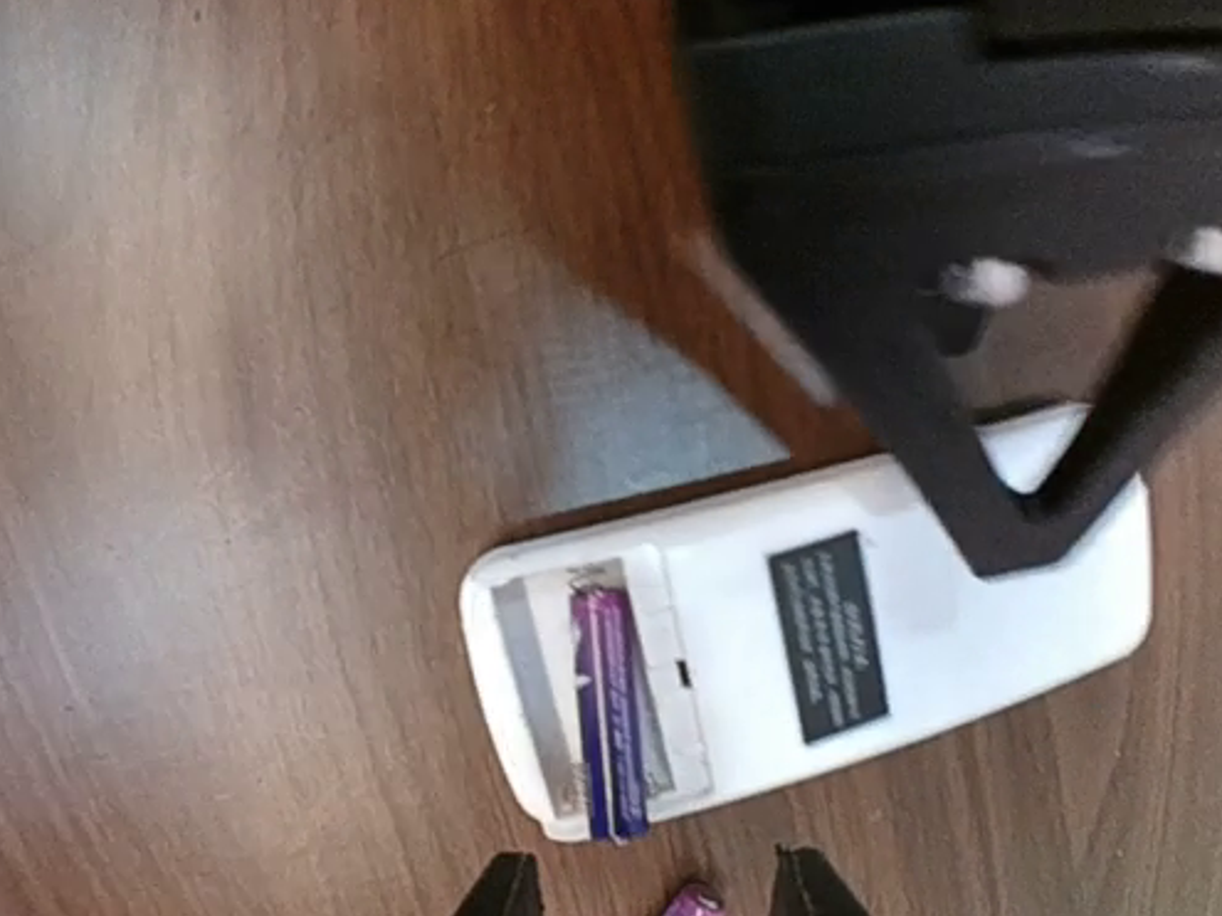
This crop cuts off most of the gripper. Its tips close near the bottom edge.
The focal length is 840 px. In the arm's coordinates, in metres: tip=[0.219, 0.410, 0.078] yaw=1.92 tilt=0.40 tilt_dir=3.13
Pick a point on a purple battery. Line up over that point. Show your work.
Purple battery: pixel (601, 608)
Where the gripper would land: (622, 770)
Error right in the image ≈ -0.002 m
Error up in the image ≈ 0.026 m
Image right, in the arm's axes = (cos(yaw), sin(yaw)) = (cos(1.92), sin(1.92)) = (-0.342, 0.940)
Image up, in the arm's axes = (-sin(yaw), cos(yaw)) = (-0.940, -0.342)
Move = error right × image right + error up × image up = -0.002 × (-0.342, 0.940) + 0.026 × (-0.940, -0.342) = (-0.024, -0.011) m
Goal = tip + move = (0.219, 0.410) + (-0.024, -0.011) = (0.195, 0.399) m
Length of the move = √((-0.024)² + (-0.011)²) = 0.026 m
Lined up already (within 0.02 m)? 0.026 ≥ 0.02, so no
